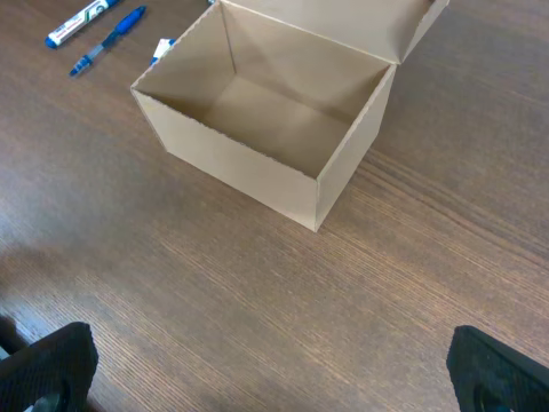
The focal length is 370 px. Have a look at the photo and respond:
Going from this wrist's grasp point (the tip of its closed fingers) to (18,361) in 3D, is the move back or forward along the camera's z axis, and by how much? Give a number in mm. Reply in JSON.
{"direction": "back", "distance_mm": 25}

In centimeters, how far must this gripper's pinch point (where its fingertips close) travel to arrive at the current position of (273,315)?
24.7

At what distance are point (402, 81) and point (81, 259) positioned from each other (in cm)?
40.0

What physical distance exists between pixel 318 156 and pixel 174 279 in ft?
0.636

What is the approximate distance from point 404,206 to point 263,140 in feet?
0.541

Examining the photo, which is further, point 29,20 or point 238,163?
point 29,20

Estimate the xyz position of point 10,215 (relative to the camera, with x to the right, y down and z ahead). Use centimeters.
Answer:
(-29.0, 1.1, 40.4)

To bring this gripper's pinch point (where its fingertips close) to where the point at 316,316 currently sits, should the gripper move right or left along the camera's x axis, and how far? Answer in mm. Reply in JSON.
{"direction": "right", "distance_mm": 38}

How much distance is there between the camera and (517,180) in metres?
0.365

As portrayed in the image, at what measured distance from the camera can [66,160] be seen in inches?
16.81

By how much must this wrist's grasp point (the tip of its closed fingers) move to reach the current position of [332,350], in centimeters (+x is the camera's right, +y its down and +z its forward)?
(5.0, 8.9, 22.2)

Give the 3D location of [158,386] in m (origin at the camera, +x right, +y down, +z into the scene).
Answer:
(-0.100, 0.156, 0.319)

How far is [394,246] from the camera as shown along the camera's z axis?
34.9 centimetres

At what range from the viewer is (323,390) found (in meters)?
0.305

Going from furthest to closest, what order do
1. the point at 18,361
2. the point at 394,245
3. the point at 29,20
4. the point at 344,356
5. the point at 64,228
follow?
the point at 29,20
the point at 64,228
the point at 394,245
the point at 344,356
the point at 18,361

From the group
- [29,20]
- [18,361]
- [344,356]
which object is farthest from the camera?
[29,20]

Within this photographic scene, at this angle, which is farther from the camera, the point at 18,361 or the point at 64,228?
the point at 64,228

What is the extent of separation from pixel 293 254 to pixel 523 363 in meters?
0.286

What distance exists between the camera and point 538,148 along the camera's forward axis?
37.7 cm

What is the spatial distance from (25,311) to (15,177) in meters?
0.161

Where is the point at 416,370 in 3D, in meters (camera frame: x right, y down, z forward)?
(0.117, 0.135, 0.305)

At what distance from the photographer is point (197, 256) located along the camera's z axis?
0.364 metres

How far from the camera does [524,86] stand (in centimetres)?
41.0

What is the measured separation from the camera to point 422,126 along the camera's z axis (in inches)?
15.80

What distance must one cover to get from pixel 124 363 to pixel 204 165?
201 mm

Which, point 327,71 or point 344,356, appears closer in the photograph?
point 344,356

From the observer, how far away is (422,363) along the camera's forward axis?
30.6 centimetres
